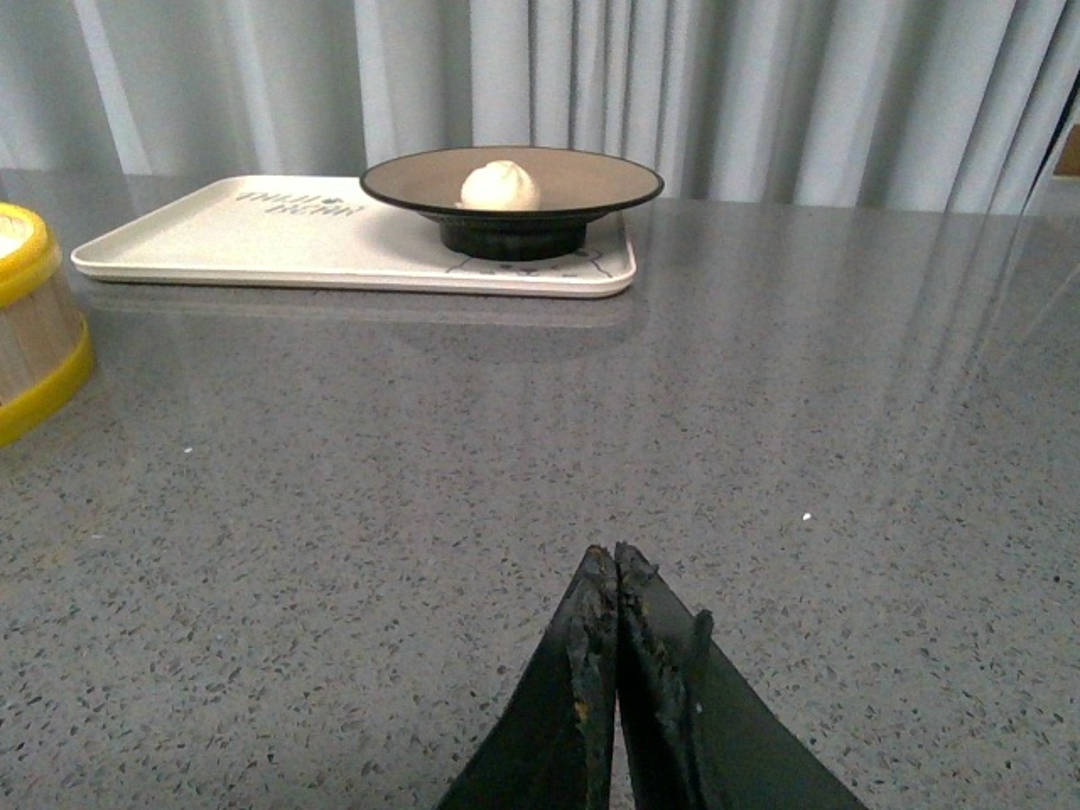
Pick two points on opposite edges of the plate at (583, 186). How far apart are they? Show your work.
True span ≈ 16.9 cm
Opposite edges: (387, 203), (642, 203)
Span in pixels = 642 − 387 = 255 px
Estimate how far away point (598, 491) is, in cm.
26.3
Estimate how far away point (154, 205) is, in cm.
62.9
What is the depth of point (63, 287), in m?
0.325
